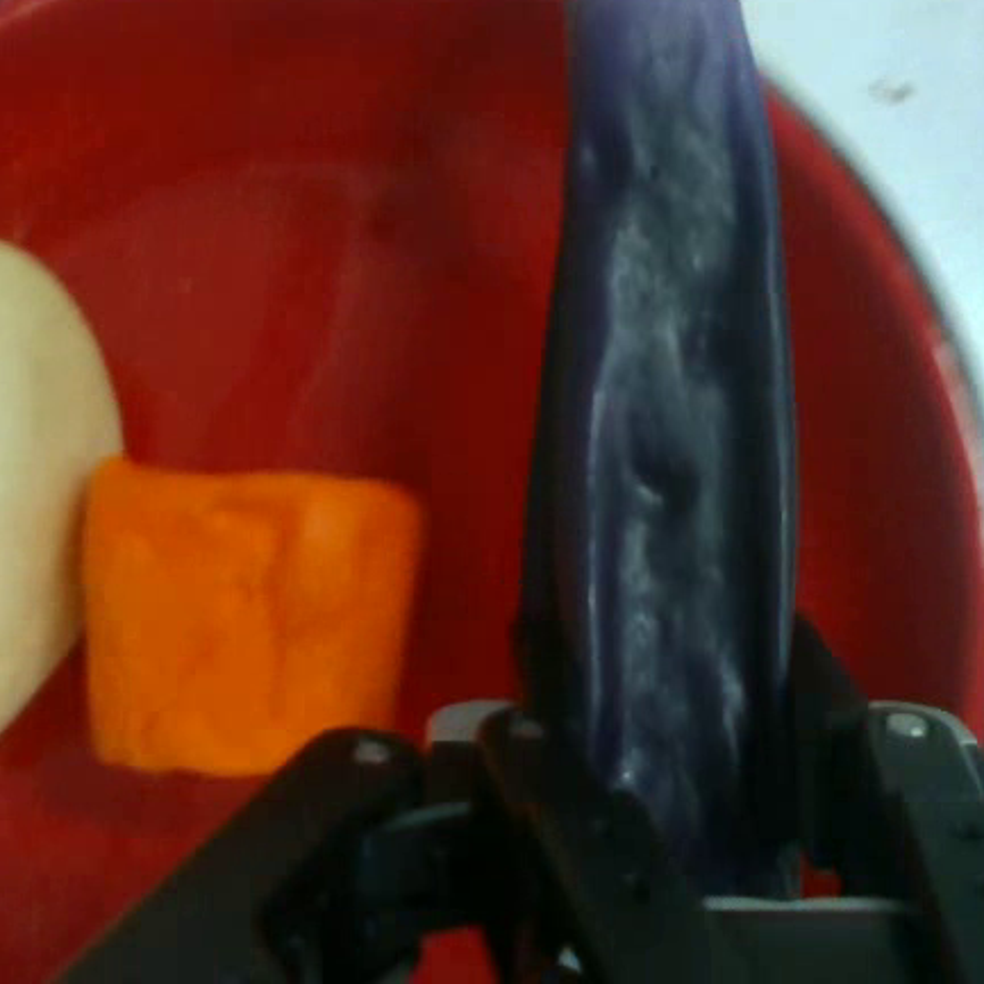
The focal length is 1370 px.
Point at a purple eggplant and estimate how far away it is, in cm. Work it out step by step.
Position in the image: (662, 489)
Edges: (542, 389), (789, 394)
Apparent size = sqrt((789 - 542)^2 + (394 - 389)^2) = 247 px
Physical size ≈ 3.0 cm
Depth = focal length * physical size / apparent size = 1370 * 3.0 / 247 = 16.6 cm
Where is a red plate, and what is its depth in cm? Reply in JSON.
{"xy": [273, 137], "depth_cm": 27.1}
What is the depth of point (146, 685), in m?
0.21
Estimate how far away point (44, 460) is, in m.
0.22
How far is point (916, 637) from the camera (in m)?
0.24
